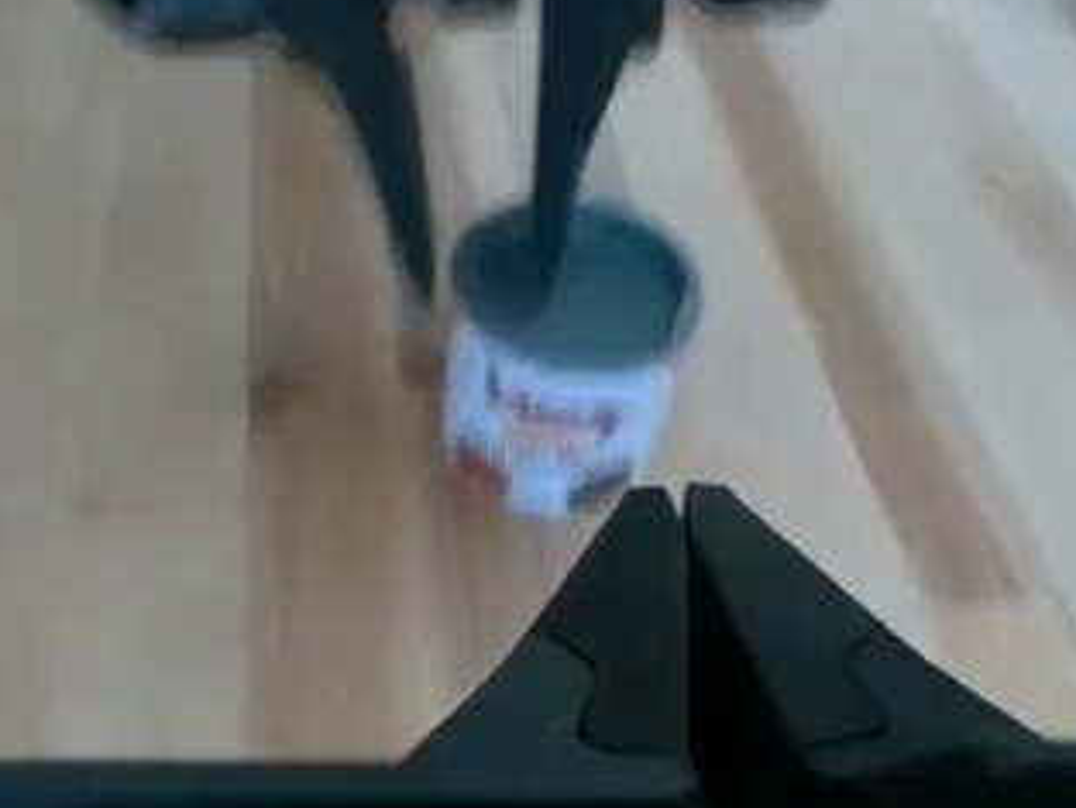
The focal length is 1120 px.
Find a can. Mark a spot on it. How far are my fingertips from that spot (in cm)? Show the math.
Where the fingertips would meet: pixel (669, 545), depth: about 10.9 cm
Can: pixel (558, 390), depth: about 26.8 cm
Forward = object depth - fingertip depth = 26.8 - 10.9 = 15.9 cm
Right of the fingertips: about -1.1 cm
Down from the fingertips: about -1.0 cm
Distance = sqrt(forward^2 + right^2 + down^2) = sqrt(15.9^2 + (-1.1)^2 + (-1.0)^2) = 16.0 cm
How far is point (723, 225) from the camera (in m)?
0.394
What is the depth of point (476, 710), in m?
0.064
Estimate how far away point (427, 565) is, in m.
0.289
